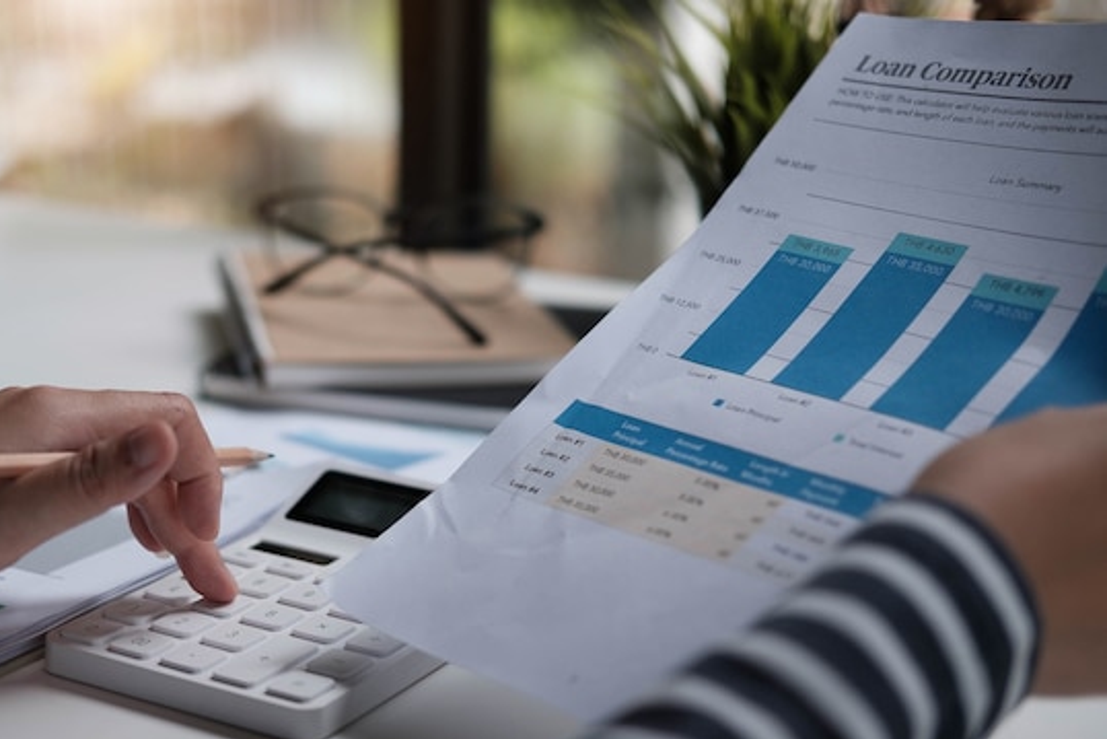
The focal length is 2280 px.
Compare the depth of the white calculator and the eyeglasses. Which is farther?
I think the eyeglasses.
How far is the spot at (690, 324) from me, looking through this camera?
84.1 cm or so.
Tell me how far it is between the spot at (984, 505) and the white calculator at (262, 626).
It comes to 28.1 cm.
Camera distance of the spot at (996, 369)?
About 76.5 cm from the camera.
Which of the spot at (437, 573) and the spot at (984, 505) is at the greater distance from the camera?
The more distant is the spot at (437, 573).
How far would I have to move to get from the spot at (996, 369) to the eyeglasses at (398, 248) in a straight line?
About 63.9 cm, straight-line.
